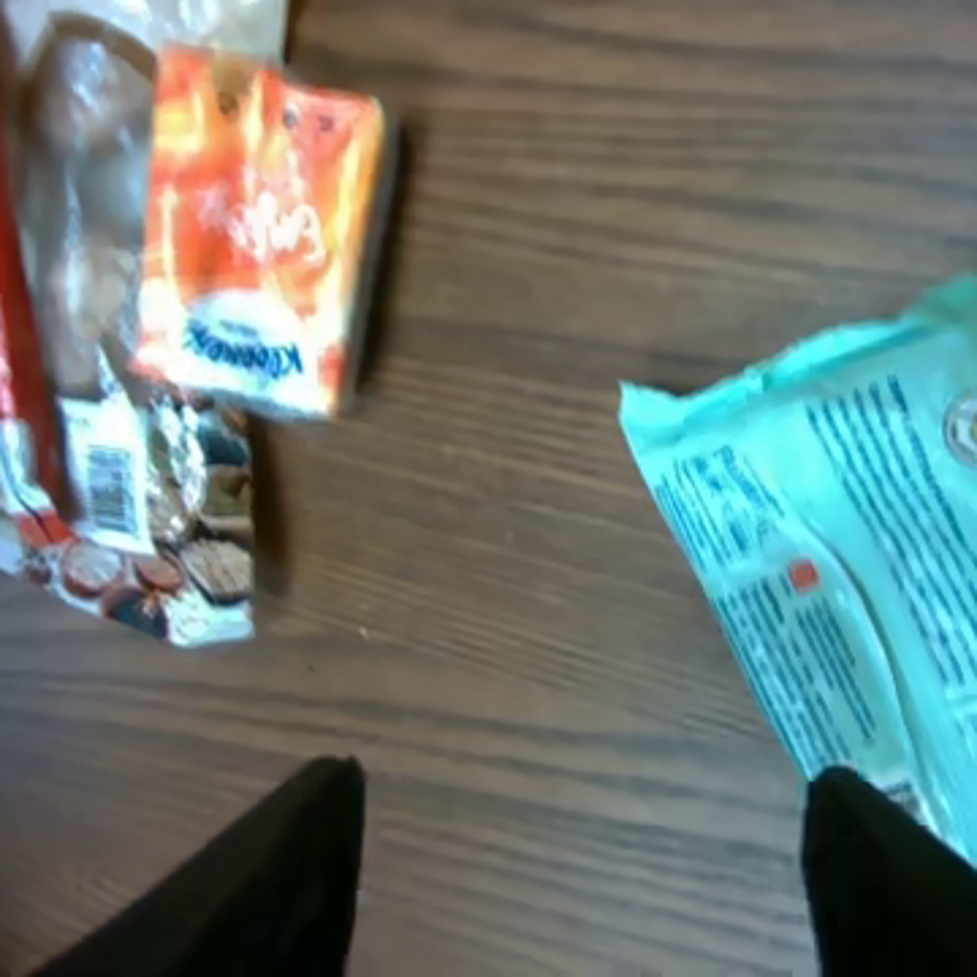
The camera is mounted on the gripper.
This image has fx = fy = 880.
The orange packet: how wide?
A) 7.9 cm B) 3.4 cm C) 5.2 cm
C) 5.2 cm
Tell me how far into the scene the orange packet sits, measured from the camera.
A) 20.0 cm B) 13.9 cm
A) 20.0 cm
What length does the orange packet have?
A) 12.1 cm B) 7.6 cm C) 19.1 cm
B) 7.6 cm
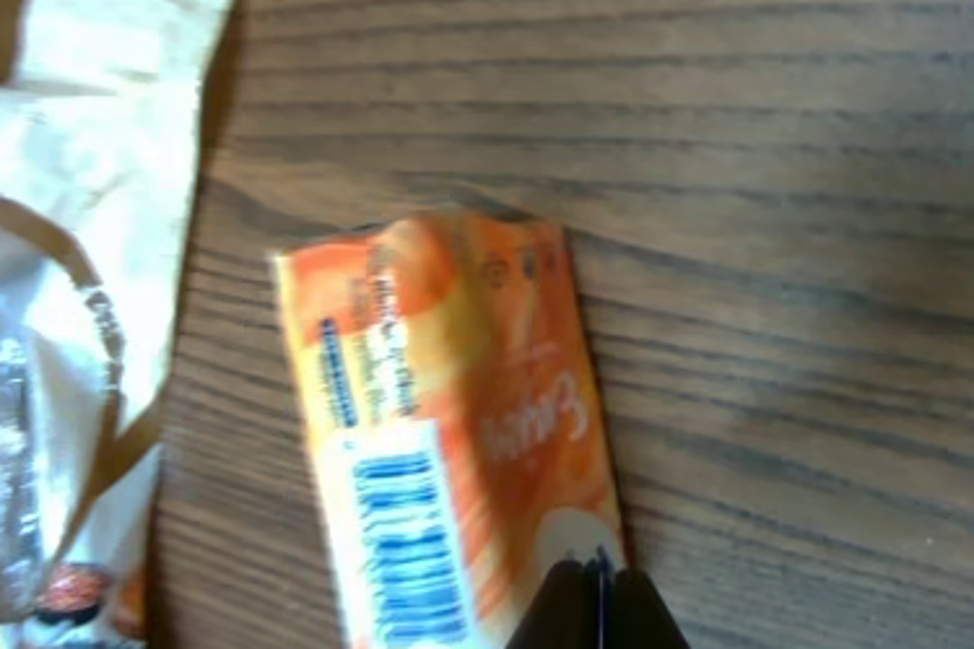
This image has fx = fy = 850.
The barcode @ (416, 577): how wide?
1.3 cm.
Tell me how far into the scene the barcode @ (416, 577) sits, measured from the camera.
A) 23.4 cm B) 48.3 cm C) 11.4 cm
C) 11.4 cm
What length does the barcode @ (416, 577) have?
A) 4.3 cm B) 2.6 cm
B) 2.6 cm
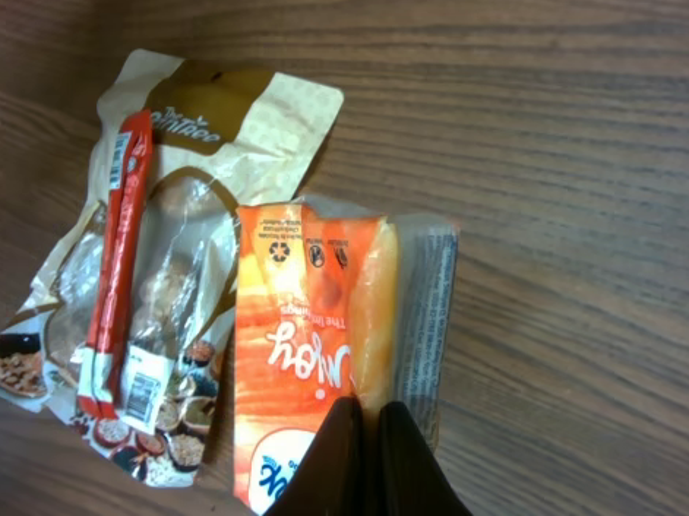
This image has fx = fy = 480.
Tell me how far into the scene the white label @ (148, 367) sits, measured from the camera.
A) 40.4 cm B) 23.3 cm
B) 23.3 cm
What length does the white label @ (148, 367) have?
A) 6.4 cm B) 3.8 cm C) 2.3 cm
B) 3.8 cm
